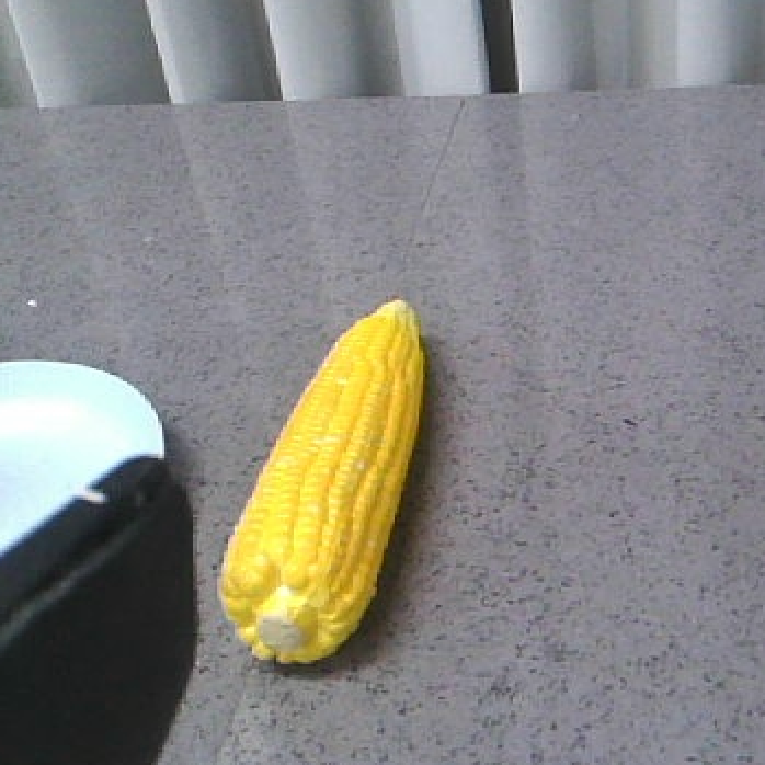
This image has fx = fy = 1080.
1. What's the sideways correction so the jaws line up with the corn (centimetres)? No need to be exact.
Should be 7cm left.
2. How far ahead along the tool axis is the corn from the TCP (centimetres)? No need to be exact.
About 18cm, forward only.
